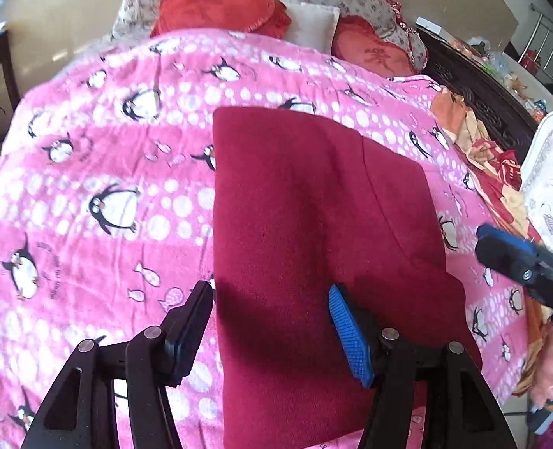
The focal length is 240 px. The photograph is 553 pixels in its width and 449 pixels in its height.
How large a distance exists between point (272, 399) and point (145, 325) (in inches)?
4.08

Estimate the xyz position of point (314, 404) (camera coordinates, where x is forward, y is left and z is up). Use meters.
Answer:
(0.096, -0.020, -0.091)

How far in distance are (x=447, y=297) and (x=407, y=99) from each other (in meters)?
0.372

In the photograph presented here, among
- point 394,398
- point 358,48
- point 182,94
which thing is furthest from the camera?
point 358,48

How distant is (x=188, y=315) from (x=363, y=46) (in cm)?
100.0

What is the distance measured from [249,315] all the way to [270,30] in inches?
28.38

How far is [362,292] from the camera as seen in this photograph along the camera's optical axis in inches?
5.32

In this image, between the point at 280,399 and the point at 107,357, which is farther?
the point at 280,399

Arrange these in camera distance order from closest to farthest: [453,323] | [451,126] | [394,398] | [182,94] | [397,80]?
[394,398] → [453,323] → [182,94] → [451,126] → [397,80]

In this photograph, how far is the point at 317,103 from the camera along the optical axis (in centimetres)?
27.9

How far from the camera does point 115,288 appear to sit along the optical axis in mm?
148

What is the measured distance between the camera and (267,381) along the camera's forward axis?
4.00 inches

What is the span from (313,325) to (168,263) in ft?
0.390

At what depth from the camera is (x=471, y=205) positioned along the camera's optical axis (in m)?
0.353

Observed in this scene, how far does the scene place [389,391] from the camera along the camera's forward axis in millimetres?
49

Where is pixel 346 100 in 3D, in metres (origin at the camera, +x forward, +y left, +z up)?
(0.287, -0.096, 0.168)

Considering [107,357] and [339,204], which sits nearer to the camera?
[107,357]

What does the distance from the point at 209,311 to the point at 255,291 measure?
0.027 meters

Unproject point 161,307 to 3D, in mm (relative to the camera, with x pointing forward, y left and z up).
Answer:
(152, 84, -60)

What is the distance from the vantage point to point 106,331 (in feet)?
0.426

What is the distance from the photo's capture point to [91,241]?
0.157 m

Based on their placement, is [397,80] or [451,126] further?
[397,80]

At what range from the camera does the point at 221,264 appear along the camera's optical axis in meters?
0.131
